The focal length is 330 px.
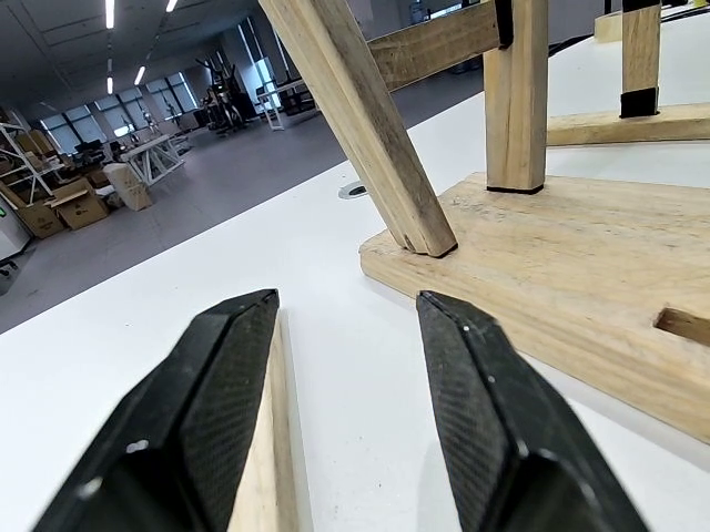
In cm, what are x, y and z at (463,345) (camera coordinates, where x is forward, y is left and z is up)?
(6.7, -2.2, -1.2)

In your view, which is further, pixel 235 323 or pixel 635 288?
pixel 635 288

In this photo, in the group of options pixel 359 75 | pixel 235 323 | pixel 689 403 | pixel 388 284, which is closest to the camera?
pixel 235 323

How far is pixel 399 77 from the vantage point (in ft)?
0.568

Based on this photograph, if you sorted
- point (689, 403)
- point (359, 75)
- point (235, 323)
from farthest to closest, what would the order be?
point (359, 75)
point (689, 403)
point (235, 323)

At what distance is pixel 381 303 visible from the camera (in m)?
0.230

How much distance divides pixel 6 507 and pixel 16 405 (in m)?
0.108

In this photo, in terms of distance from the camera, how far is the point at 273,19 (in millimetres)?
152

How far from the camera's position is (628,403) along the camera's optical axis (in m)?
0.131

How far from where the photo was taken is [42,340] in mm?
334

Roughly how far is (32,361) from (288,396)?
28.5 cm

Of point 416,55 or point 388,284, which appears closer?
point 416,55

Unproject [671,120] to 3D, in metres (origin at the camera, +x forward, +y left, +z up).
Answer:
(0.285, -0.272, 0.140)

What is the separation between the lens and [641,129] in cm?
30.2

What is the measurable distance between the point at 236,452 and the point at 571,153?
39.3 centimetres

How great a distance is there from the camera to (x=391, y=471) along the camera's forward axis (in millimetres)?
138

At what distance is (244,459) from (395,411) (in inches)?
3.84

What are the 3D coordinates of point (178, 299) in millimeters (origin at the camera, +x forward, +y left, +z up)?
(324, 170, -16)

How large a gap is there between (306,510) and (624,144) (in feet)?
1.303

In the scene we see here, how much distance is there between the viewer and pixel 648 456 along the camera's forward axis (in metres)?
0.115

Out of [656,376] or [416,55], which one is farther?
[416,55]

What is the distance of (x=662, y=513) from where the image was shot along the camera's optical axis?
102mm

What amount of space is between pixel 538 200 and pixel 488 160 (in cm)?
4.8
